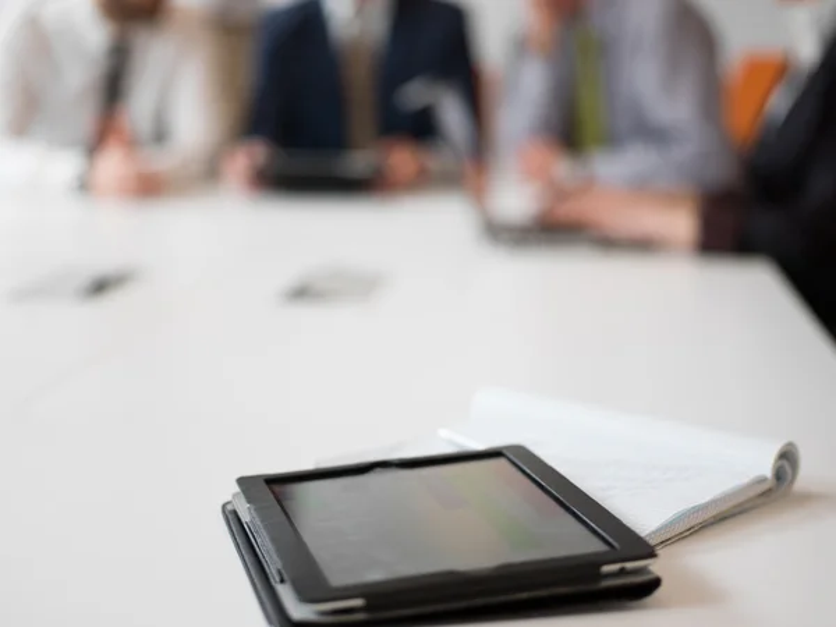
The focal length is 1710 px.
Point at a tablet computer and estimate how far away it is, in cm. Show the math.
Pixel: (434, 535)
Opposite edges: (250, 535), (651, 548)
Span in pixels = √((651 − 250)² + (548 − 535)²) = 401 px
Actual span ≈ 22.9 cm
Distance from the camera = focal length × actual span / span in pixels = 1710 × 22.9 / 401 = 97.7 cm
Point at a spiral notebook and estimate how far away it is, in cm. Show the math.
Pixel: (627, 461)
Opposite edges: (330, 461), (786, 491)
Span in pixels = √((786 − 330)² + (491 − 461)²) = 457 px
Actual span ≈ 28.4 cm
Distance from the camera = focal length × actual span / span in pixels = 1710 × 28.4 / 457 = 106.3 cm
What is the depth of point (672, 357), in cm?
129.1
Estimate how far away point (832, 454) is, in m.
1.123
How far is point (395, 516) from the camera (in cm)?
99.7
